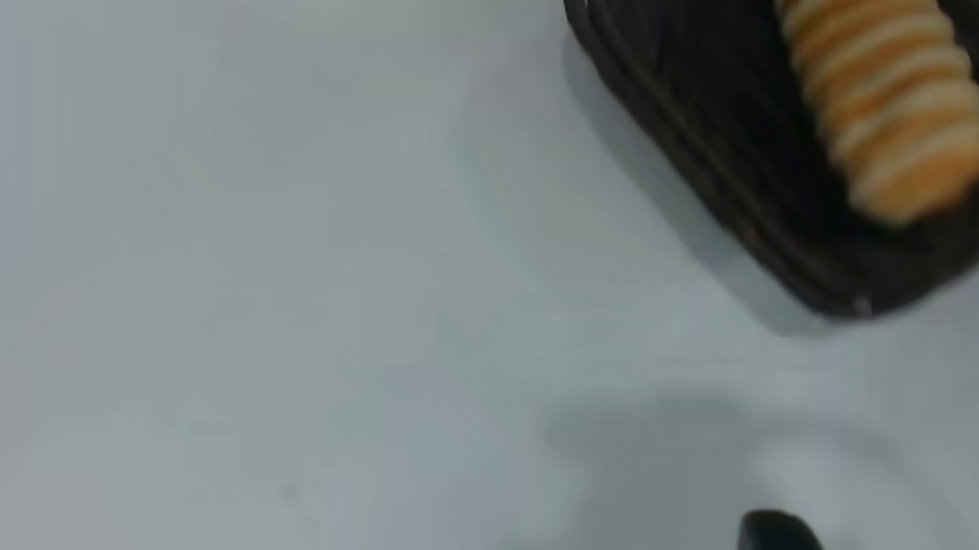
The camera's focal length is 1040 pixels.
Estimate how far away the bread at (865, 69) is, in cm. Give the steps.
True size ≈ 6.7 cm
Opposite edges: (802, 96), (953, 34)
Size in the image = sqrt((953 - 802)^2 + (96 - 34)^2) = 163 px
Distance = focal length * true size / size in the image = 1040 * 6.7 / 163 = 42.7 cm
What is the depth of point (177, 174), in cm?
54.4
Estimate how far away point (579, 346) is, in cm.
51.8
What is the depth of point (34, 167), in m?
0.55
